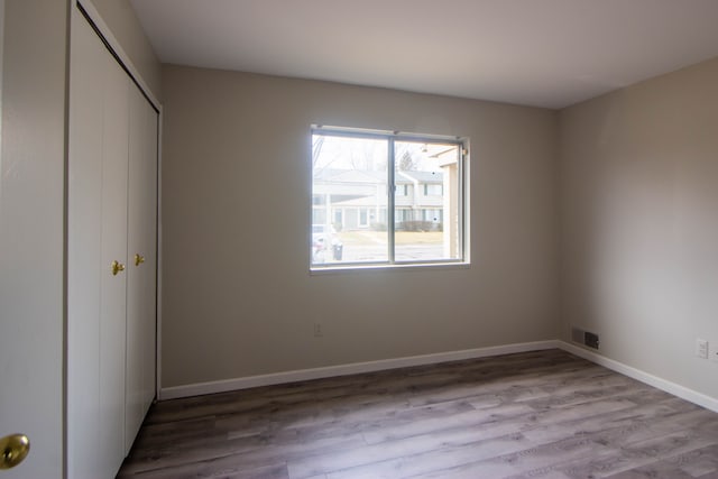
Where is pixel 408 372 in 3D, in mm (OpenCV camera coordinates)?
(439, 1175, 3104)

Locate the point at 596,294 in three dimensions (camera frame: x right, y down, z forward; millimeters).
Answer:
(2267, 525, 3369)

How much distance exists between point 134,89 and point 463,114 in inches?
106

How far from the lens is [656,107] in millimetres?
2834

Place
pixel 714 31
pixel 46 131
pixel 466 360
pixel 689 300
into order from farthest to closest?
pixel 466 360
pixel 689 300
pixel 714 31
pixel 46 131

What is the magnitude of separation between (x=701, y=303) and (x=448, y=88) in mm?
2560

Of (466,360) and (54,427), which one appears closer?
(54,427)

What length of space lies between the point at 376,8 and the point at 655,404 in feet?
10.8

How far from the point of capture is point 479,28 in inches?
85.0

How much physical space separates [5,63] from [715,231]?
379 centimetres

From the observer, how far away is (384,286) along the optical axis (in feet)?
10.4

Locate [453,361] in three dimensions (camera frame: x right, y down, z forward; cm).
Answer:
(90, 116, 335)

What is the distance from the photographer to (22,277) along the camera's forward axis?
936 millimetres

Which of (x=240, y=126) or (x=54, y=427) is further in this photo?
(x=240, y=126)

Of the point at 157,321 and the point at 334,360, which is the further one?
the point at 334,360

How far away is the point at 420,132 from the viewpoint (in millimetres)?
3270

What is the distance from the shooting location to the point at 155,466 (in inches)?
75.2

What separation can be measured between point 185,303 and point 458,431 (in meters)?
2.12

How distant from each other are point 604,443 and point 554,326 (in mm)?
1783

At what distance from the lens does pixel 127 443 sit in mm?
1918

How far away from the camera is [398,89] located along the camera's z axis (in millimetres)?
3141

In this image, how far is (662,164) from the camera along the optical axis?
9.20 feet

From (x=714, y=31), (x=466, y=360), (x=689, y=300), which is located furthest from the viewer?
(x=466, y=360)
